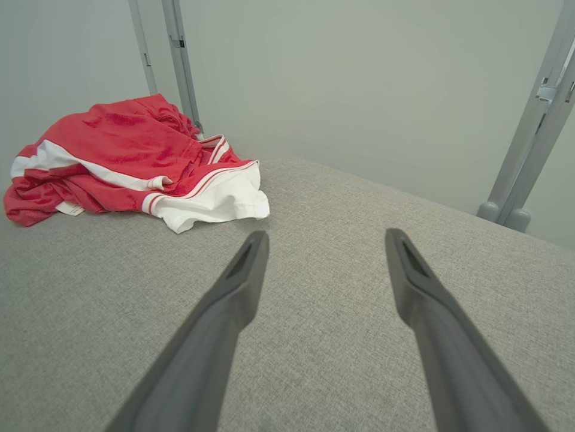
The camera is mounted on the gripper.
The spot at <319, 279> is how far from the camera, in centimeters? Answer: 25 cm
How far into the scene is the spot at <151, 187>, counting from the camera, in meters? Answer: 0.34 m
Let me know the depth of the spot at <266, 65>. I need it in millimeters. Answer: 752 mm
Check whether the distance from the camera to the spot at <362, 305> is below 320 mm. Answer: yes
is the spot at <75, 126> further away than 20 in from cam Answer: no
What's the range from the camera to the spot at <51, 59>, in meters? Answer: 0.67 m
